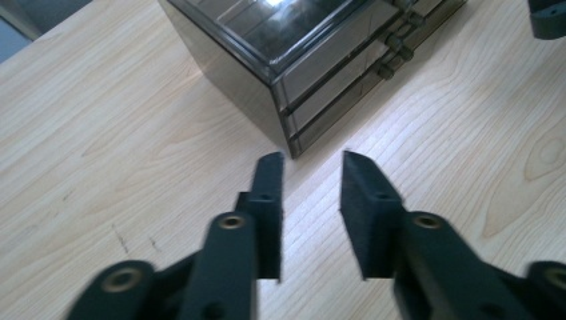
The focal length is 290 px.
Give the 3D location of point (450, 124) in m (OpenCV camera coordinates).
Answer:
(0.139, -0.029, 0.237)

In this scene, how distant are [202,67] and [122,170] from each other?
11.9 cm

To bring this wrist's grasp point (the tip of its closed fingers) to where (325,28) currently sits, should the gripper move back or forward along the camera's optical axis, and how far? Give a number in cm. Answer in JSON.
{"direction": "forward", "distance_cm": 4.5}

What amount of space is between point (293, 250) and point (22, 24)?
1.457 m

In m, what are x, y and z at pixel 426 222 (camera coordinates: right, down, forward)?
(0.036, 0.016, 0.072)

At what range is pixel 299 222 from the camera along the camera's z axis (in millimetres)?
223

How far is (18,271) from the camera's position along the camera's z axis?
0.777 feet

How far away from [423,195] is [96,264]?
263mm

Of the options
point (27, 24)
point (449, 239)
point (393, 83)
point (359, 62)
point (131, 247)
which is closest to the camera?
point (449, 239)

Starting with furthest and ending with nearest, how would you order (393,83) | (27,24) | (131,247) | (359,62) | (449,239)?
(27,24), (393,83), (131,247), (359,62), (449,239)

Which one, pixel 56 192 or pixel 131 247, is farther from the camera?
pixel 56 192

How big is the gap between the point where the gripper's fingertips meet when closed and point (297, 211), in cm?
11.9

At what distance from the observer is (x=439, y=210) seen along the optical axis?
0.700 ft

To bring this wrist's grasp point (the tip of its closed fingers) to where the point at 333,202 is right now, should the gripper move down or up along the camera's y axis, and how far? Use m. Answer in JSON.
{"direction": "down", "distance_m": 0.027}

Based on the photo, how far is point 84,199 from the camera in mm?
254

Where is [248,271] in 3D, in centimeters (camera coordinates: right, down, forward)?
(-0.6, 2.2, 5.6)

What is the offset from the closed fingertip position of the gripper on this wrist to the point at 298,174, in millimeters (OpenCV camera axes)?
(3, 5, 125)

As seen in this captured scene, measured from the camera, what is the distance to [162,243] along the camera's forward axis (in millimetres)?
231

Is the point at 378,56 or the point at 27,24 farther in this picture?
the point at 27,24

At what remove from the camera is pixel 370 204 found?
7.6 cm

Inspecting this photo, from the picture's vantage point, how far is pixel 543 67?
0.805 ft

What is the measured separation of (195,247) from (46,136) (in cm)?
20.0

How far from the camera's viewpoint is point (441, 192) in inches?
8.58

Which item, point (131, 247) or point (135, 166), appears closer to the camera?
point (131, 247)

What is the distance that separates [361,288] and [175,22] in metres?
0.234

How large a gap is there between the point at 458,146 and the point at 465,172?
23mm

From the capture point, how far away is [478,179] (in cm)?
21.8
